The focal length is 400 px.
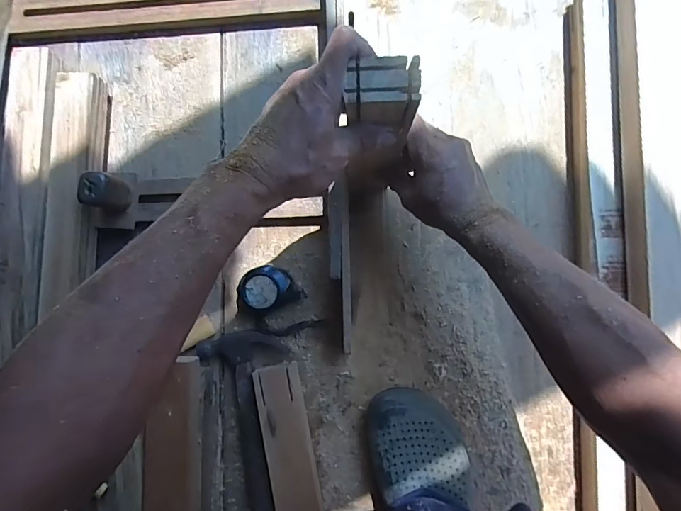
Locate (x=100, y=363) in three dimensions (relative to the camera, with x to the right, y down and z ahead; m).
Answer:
(-0.124, 0.055, 0.202)

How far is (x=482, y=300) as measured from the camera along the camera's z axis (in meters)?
0.515

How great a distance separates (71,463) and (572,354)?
33.2cm

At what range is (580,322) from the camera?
0.318m

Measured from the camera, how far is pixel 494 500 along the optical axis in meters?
0.503

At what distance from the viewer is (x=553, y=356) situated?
336 millimetres

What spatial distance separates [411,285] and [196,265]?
0.331 meters

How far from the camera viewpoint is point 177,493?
45.8cm

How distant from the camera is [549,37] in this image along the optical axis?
0.535 metres

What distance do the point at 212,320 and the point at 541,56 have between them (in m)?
0.550

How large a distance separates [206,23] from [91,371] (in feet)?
1.674

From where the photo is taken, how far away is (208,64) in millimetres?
542

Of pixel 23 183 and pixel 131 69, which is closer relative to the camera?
pixel 23 183

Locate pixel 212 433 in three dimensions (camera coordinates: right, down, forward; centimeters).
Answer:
(-16.6, 22.9, 51.9)

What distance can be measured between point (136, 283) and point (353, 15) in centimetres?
48.7

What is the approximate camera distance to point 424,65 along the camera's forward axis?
1.756ft

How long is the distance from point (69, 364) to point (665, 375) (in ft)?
1.173

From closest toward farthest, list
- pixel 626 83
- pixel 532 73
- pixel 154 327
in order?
1. pixel 154 327
2. pixel 626 83
3. pixel 532 73

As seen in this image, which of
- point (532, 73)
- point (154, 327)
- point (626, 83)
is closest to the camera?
point (154, 327)

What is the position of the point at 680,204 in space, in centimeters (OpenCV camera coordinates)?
(36.1, -5.5, 45.2)

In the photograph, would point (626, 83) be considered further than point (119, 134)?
No

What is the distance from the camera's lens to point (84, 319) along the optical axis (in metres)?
0.206
